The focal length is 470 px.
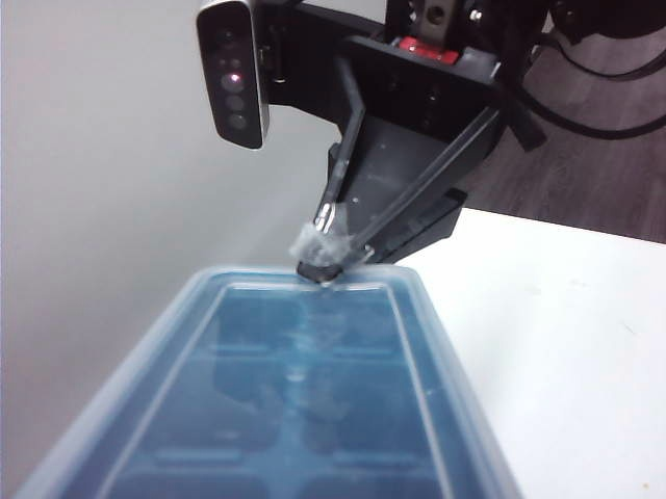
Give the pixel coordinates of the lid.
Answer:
[312, 385]

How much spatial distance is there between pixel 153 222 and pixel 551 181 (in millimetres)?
1355

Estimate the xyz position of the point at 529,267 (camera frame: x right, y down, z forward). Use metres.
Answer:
(0.194, 0.018, 0.490)

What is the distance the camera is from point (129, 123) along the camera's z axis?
62.8 cm

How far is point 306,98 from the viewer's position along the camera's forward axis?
0.708 ft

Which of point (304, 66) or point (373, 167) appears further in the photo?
point (304, 66)

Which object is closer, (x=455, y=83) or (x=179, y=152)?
(x=455, y=83)

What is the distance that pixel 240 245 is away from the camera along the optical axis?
0.88 metres

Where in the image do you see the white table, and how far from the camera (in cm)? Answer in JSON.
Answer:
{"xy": [562, 343], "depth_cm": 41.3}

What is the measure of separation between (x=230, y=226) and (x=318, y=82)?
66.6cm

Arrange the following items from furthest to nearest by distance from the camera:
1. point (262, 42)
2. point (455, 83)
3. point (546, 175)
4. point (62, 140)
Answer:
point (546, 175) → point (62, 140) → point (262, 42) → point (455, 83)

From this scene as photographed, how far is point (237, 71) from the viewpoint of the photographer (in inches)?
7.99

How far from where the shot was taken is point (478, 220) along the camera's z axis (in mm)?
560

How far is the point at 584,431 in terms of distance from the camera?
13.89 inches

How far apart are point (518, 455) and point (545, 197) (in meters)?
1.36

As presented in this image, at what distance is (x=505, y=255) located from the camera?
1.670 ft

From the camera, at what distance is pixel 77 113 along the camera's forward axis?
1.862 feet

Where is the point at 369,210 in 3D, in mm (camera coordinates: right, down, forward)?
(9, -13, 149)

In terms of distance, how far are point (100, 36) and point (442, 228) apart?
0.56 m
